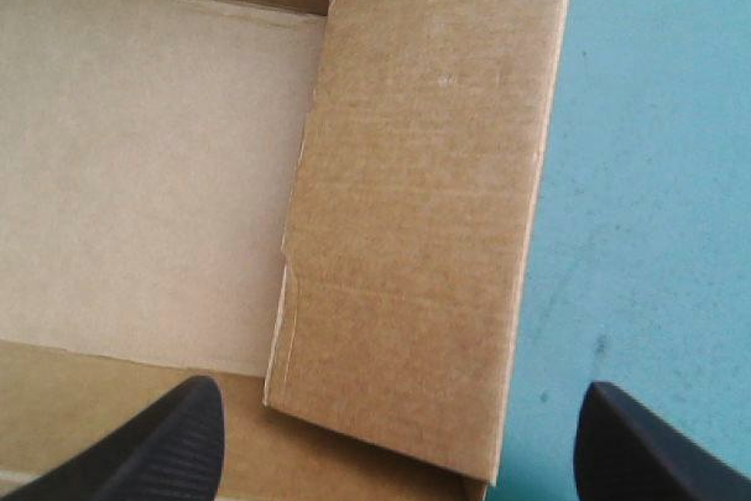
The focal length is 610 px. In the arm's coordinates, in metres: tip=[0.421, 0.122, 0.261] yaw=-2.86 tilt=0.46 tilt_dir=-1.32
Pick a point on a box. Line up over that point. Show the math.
Box: pixel (155, 108)
Going straight down, the gripper lands at: (388, 363)
Offset right in the picture: about -0.117 m
Offset up in the picture: about 0.121 m
Picture right, in the arm's axes = (cos(yaw), sin(yaw)) = (cos(-2.86), sin(-2.86)) = (-0.961, -0.278)
Picture up, in the arm's axes = (-sin(yaw), cos(yaw)) = (0.278, -0.961)
Move = offset right * picture right + offset up * picture up = -0.117 * (-0.961, -0.278) + 0.121 * (0.278, -0.961) = (0.146, -0.084) m
Goal = tip + move = (0.421, 0.122) + (0.146, -0.084) = (0.567, 0.038) m
Distance to move = sqrt(0.146^2 + (-0.084)^2) = 0.168 m
Lined up before moving (within 0.02 m)? 0.168 >= 0.02, so no
